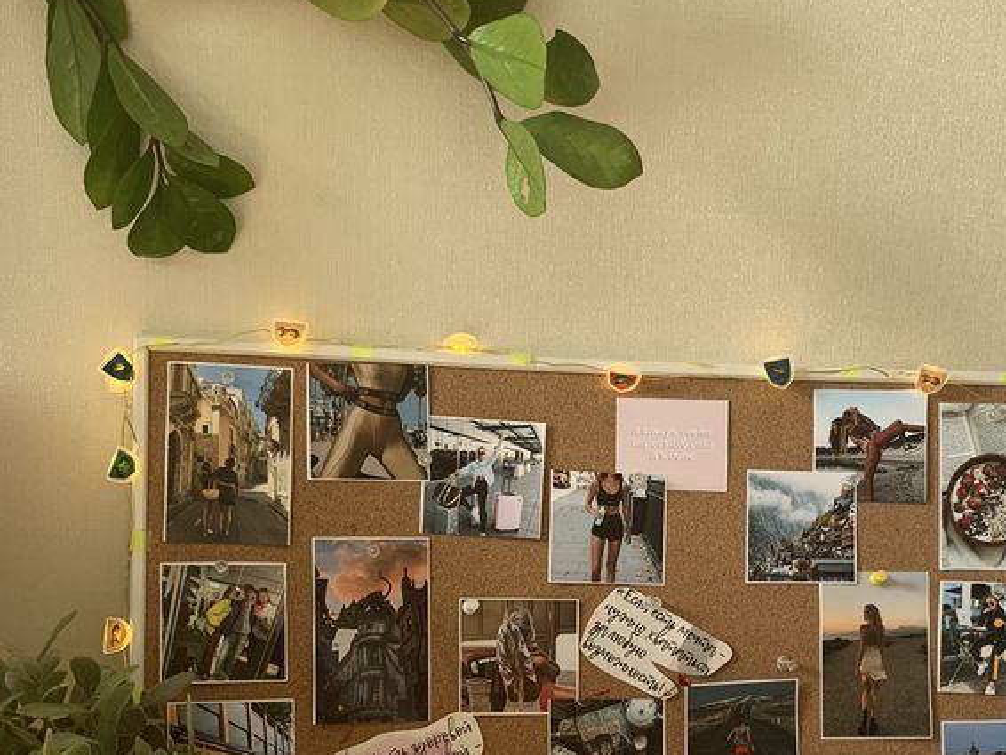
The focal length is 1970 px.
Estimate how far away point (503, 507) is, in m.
1.16
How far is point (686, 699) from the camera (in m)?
1.18
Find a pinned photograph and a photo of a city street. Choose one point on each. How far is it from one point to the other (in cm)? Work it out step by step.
Pinned photograph: at (370, 631), depth ≈ 115.1 cm
Photo of a city street: at (228, 453), depth ≈ 113.7 cm
Gap in the image plane ≈ 13.0 cm
Depth gap = 115.1 − 113.7 = 1.4 cm
Straight-line distance = √(gap in the image plane² + depth gap²) = √(13.0² + 1.4²) = 13.1 cm
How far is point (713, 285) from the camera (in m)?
1.19
